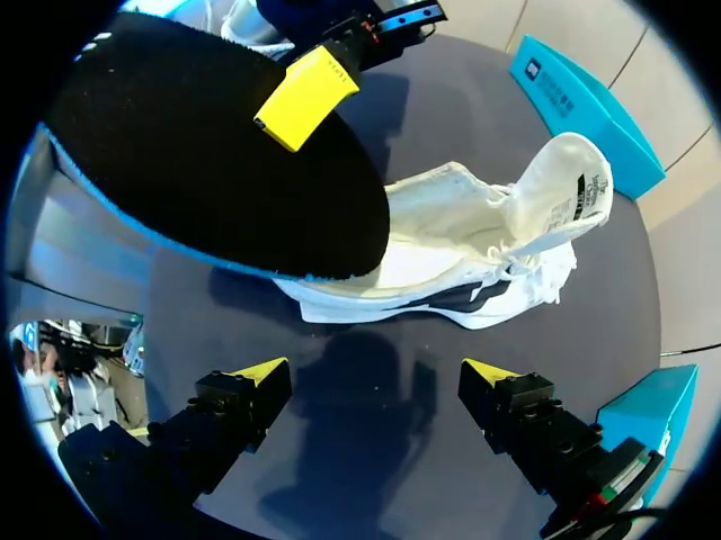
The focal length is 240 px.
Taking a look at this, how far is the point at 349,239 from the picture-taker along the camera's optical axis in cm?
10.3

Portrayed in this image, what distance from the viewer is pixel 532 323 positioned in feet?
0.71

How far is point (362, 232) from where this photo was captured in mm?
111

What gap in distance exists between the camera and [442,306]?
17.6cm

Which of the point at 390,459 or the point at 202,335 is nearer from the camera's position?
the point at 390,459

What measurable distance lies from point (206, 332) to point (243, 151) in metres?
0.22

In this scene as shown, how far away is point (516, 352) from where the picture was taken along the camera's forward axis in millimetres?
209

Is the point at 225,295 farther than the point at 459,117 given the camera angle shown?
No

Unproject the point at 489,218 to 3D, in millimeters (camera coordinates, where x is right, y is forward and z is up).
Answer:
(87, 163, 44)

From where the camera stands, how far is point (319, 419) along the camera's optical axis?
188mm

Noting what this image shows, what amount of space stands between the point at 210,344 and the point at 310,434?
138 millimetres

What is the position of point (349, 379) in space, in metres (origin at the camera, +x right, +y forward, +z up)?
(-0.024, 0.199, -0.093)

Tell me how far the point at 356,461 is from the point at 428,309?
0.543 ft

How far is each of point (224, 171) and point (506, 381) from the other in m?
0.12

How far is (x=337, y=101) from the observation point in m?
0.07

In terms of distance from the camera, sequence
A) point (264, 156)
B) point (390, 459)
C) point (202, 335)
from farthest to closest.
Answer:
point (202, 335) → point (390, 459) → point (264, 156)

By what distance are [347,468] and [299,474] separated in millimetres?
53

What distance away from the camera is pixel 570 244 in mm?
182

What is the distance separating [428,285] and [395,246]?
0.09 metres

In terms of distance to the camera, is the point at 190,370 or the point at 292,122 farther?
the point at 190,370

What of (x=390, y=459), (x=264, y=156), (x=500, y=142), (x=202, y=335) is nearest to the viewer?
(x=264, y=156)

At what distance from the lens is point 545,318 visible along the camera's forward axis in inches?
8.60

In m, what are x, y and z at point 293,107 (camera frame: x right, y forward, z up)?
(-0.029, 0.065, 0.060)
